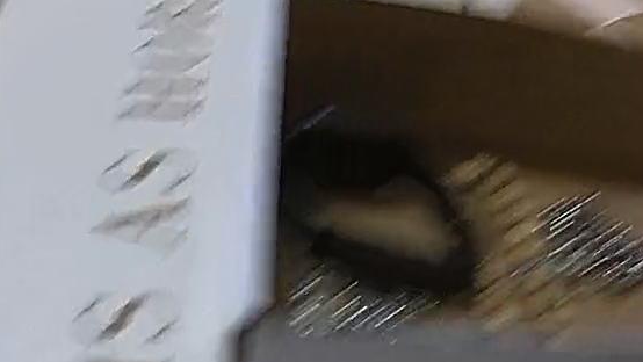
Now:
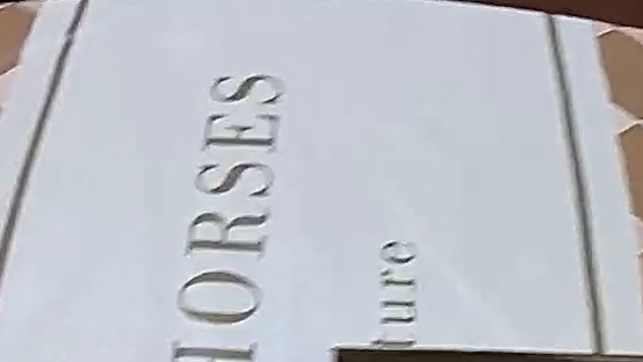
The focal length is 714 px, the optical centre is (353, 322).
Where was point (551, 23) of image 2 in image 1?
out of view
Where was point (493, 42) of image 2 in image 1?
out of view
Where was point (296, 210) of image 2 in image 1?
[236, 6]
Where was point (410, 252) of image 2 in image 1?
hidden
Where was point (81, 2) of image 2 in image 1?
out of view
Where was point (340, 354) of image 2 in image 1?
out of view
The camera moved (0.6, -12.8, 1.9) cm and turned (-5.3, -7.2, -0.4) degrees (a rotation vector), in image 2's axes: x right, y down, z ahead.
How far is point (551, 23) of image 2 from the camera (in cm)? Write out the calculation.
Same point in image 1: out of view, so can't triangulate
Estimated depth ≈ 31.7 cm
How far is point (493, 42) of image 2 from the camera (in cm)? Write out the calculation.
Same point in image 1: out of view, so can't triangulate
Estimated depth ≈ 30.9 cm
